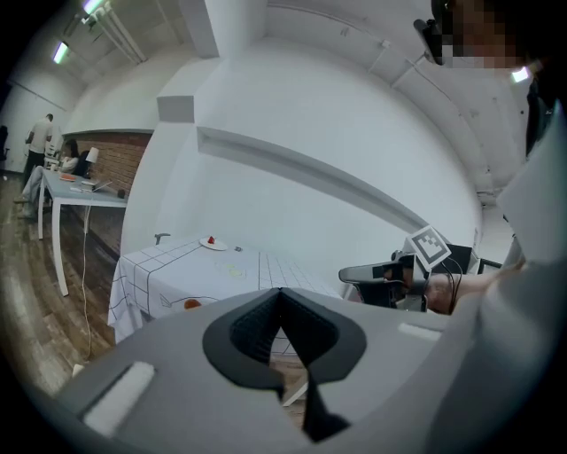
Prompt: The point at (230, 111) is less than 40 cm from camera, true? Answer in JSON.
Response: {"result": false}

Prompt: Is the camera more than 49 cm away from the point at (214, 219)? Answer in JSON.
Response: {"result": true}

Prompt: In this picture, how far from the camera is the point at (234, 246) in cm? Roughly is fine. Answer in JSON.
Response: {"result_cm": 80}

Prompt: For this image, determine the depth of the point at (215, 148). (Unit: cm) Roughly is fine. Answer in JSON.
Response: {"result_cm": 92}

